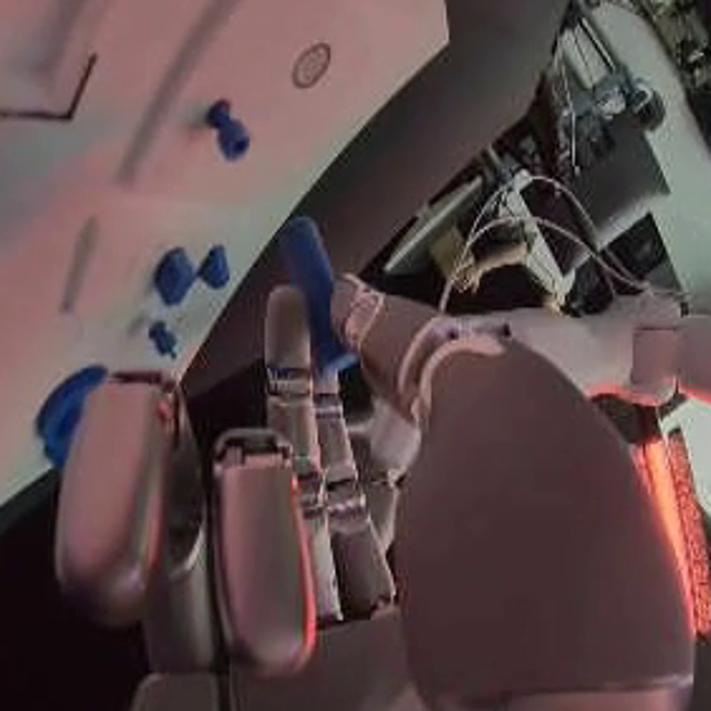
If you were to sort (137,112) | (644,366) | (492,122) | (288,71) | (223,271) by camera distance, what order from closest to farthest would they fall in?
(137,112), (288,71), (223,271), (644,366), (492,122)

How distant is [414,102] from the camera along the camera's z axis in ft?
0.87

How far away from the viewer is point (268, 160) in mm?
194

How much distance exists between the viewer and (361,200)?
37.6 centimetres

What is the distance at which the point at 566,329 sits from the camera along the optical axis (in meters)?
0.30

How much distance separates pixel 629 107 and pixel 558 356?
150.2 centimetres

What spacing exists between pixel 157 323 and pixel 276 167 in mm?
115

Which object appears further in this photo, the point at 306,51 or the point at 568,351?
the point at 568,351

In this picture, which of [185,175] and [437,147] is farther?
[437,147]

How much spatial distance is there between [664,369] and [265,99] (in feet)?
1.44

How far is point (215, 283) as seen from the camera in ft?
0.73

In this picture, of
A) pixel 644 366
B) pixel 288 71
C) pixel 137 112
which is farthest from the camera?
pixel 644 366

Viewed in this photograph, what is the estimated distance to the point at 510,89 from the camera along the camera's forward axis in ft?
1.24

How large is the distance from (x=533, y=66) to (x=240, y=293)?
421 millimetres

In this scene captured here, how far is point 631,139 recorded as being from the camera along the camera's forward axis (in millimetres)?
1054

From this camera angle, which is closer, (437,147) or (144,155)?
(144,155)

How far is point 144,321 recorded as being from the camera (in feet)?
0.70

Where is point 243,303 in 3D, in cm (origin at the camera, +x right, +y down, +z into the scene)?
(-12.2, -4.6, 36.2)

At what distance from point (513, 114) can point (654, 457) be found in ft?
2.12

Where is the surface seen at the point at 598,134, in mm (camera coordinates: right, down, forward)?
(1018, -823, 1146)

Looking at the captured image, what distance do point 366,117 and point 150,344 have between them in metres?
0.21

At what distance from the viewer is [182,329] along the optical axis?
0.28m

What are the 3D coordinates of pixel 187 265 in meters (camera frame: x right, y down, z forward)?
(-0.098, -0.043, 0.186)
